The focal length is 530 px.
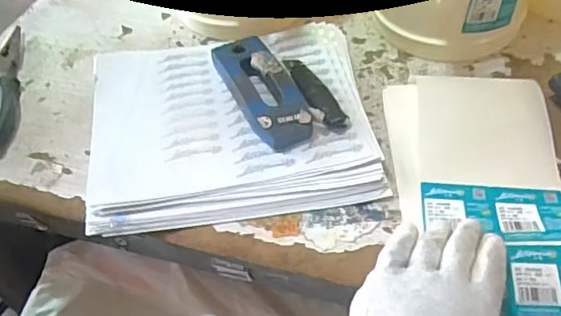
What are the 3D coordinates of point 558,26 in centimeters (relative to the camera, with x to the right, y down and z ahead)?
(29.7, -14.0, 56.3)

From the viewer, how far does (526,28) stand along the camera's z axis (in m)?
0.56

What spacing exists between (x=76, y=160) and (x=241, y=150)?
152 mm

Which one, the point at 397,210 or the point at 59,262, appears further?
the point at 59,262

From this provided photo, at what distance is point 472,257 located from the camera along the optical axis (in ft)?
1.14

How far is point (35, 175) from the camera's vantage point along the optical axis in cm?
46.4

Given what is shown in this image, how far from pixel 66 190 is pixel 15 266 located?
0.24m

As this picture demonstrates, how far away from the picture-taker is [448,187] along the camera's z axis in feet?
1.39

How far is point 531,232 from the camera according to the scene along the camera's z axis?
393 mm

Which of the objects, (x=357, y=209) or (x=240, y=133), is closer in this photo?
(x=357, y=209)

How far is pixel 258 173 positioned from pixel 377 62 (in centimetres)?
19.7

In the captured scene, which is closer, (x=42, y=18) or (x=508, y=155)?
(x=508, y=155)

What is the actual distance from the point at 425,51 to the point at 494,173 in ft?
0.56

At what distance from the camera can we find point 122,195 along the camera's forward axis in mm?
423

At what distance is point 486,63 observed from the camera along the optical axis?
532 mm

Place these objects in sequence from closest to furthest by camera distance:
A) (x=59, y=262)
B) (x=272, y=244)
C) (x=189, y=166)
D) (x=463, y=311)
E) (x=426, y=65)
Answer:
(x=463, y=311) → (x=272, y=244) → (x=189, y=166) → (x=426, y=65) → (x=59, y=262)

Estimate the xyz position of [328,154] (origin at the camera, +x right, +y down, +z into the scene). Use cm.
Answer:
(4.0, -0.3, 43.9)

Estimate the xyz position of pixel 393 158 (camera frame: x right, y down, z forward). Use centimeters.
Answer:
(9.7, 0.0, 45.0)

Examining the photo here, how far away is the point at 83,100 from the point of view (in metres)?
0.53

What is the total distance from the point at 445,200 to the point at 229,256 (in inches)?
6.92

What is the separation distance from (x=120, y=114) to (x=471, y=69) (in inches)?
13.59

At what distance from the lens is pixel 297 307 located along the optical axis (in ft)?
1.74

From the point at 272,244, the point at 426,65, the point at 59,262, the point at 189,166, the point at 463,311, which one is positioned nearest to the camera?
the point at 463,311
